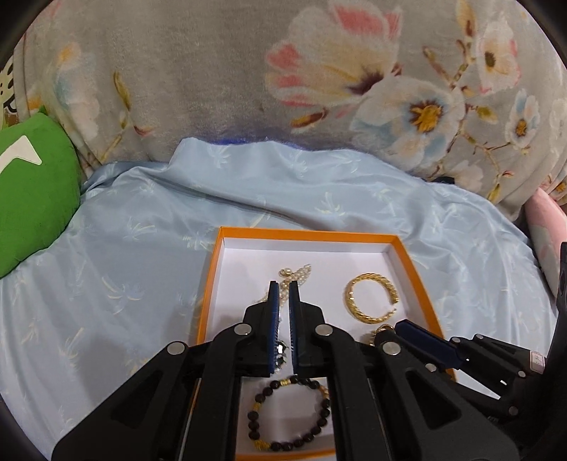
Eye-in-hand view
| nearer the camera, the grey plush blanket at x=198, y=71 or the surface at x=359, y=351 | The surface at x=359, y=351. |
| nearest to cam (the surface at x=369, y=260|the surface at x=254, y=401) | The surface at x=254, y=401. |
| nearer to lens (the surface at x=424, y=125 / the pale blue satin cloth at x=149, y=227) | The pale blue satin cloth at x=149, y=227. |
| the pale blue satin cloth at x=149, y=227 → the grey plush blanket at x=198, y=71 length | 8.4 inches. |
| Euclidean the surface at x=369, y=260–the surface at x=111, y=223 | 13.1 inches. |
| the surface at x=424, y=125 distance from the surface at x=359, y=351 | 14.4 inches. |
